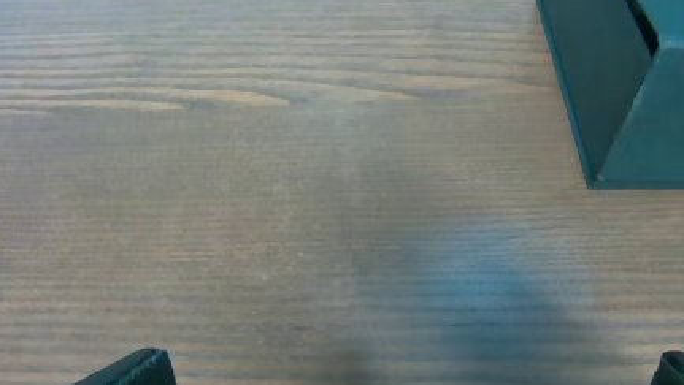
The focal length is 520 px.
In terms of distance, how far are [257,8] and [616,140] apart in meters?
0.264

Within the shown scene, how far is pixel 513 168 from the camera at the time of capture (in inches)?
10.40

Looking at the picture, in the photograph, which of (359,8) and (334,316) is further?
(359,8)

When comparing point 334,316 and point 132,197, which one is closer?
point 334,316

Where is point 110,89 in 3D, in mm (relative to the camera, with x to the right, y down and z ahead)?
(-140, -63, 335)

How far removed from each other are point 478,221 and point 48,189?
0.730 feet

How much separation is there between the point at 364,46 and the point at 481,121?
99mm

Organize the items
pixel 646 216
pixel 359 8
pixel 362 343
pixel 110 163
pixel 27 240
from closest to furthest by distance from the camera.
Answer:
pixel 362 343 < pixel 646 216 < pixel 27 240 < pixel 110 163 < pixel 359 8

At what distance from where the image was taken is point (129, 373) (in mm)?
86

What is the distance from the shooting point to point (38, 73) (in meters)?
0.350

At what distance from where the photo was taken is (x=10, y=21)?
39.0cm

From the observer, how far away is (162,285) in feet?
0.801

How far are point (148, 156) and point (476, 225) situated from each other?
181 mm

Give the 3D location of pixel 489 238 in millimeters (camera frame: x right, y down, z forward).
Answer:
(71, 22, 240)

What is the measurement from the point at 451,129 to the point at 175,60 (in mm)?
184

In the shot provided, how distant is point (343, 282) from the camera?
234mm

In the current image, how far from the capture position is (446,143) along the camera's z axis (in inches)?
11.02

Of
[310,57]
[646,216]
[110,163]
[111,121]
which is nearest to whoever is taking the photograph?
[646,216]

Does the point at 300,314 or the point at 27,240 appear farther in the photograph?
the point at 27,240

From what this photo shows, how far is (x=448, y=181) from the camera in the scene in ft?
0.864

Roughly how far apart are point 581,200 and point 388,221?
0.099m

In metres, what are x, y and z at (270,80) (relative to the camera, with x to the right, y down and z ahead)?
(-0.043, -0.070, 0.327)

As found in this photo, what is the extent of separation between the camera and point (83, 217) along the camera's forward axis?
274mm
